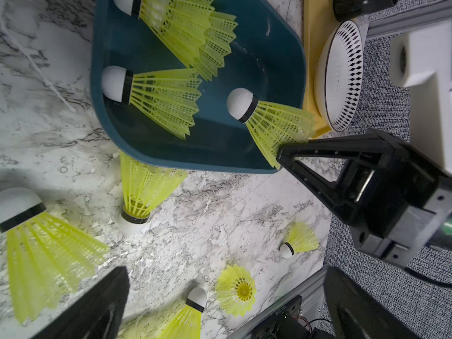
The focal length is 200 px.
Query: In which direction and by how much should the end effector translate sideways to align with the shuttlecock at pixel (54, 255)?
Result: 4.5 in left
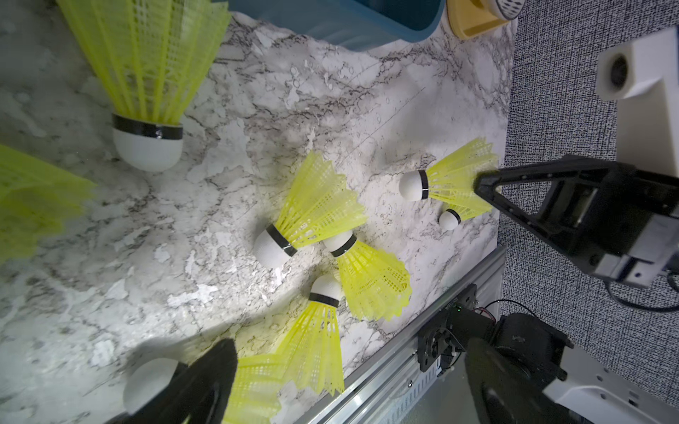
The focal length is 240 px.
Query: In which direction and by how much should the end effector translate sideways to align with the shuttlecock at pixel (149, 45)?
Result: 3.0 in left
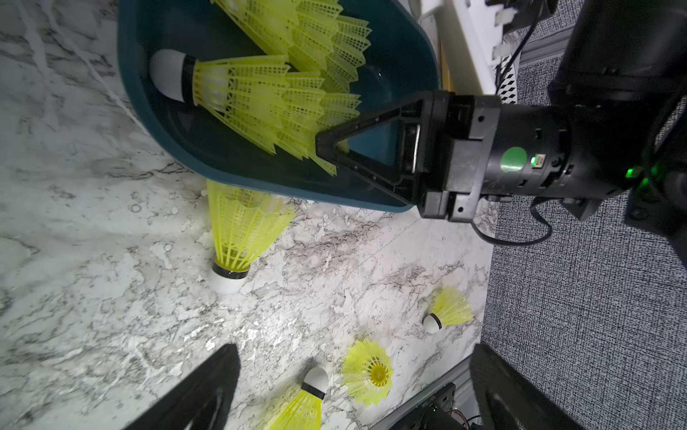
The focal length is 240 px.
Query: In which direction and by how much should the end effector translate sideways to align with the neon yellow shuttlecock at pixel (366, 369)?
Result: 0.8 in right
